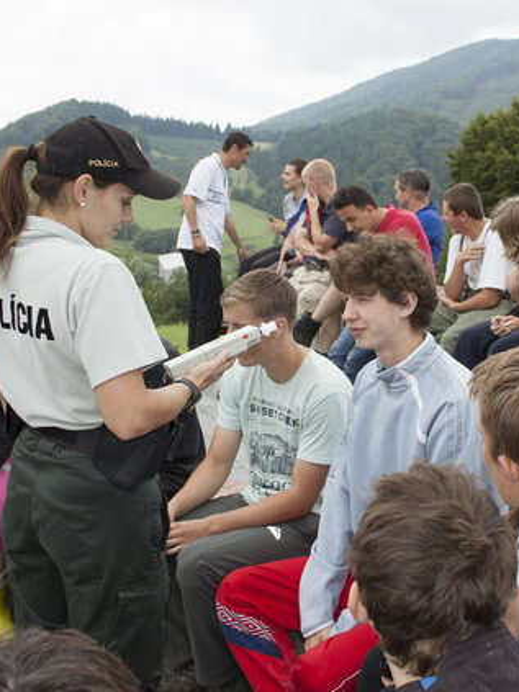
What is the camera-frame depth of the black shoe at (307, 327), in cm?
672.7
